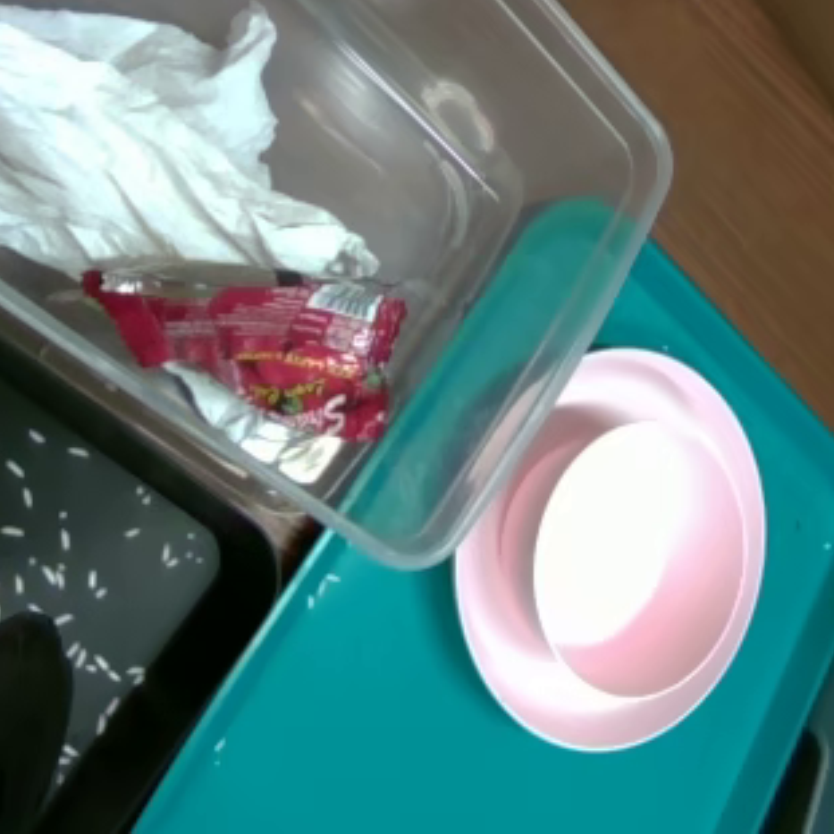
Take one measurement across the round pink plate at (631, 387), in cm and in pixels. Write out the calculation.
Real span ≈ 18.5 cm
Edge pixels: (518, 723), (725, 406)
Span in pixels = √((725 - 518)² + (723 - 406)²) = 379 px
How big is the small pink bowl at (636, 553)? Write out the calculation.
Real span ≈ 13.1 cm
Edge pixels: (639, 422), (639, 695)
Span in pixels = 695 - 422 = 273 px
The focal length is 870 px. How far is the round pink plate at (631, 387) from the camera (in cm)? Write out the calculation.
Depth = focal length · real span / span in pixels = 870 · 18.5 / 379 = 42.5 cm
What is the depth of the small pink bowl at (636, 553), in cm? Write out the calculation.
Depth = focal length · real span / span in pixels = 870 · 13.1 / 273 = 41.7 cm
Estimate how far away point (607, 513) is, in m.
0.423
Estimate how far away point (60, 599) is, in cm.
30.1
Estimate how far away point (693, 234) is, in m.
0.472
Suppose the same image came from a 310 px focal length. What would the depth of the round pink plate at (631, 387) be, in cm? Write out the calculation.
Depth = focal length · real span / span in pixels = 310 · 18.5 / 379 = 15.1 cm
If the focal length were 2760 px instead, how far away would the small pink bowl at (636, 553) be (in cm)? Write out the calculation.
Depth = focal length · real span / span in pixels = 2760 · 13.1 / 273 = 132.4 cm
